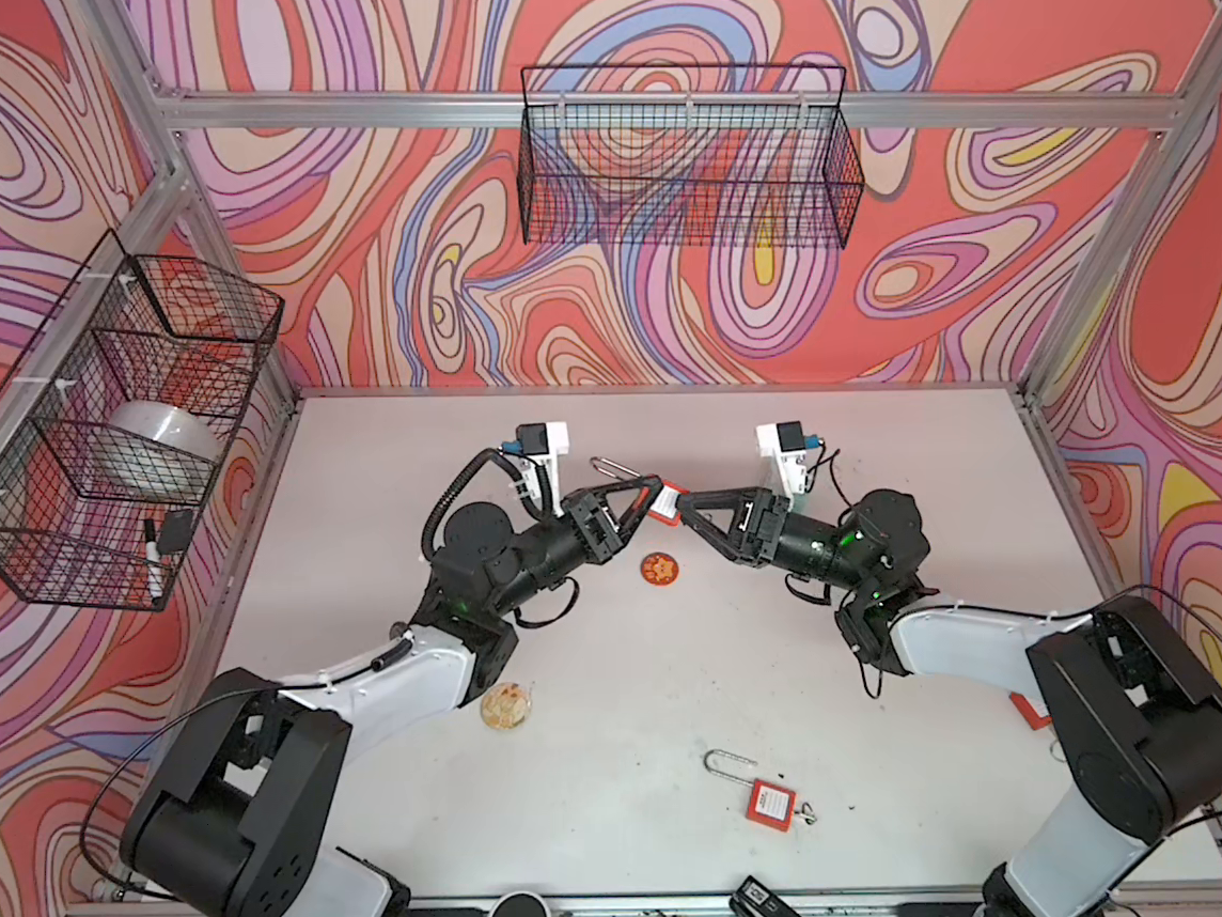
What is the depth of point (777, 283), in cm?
114.8
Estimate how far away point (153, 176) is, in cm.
93.4
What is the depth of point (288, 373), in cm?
122.9
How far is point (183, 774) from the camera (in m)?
0.454
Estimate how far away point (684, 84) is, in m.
0.938
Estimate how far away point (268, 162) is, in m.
0.981
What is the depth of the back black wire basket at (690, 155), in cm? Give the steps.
Actual size: about 23.7 cm
Edge pixels: (690, 64), (690, 246)
Apparent size = 246 - 64 = 182 px
Focal length: about 780 px
Distance = focal length * actual size / apparent size = 780 * 23.7 / 182 = 101.6 cm
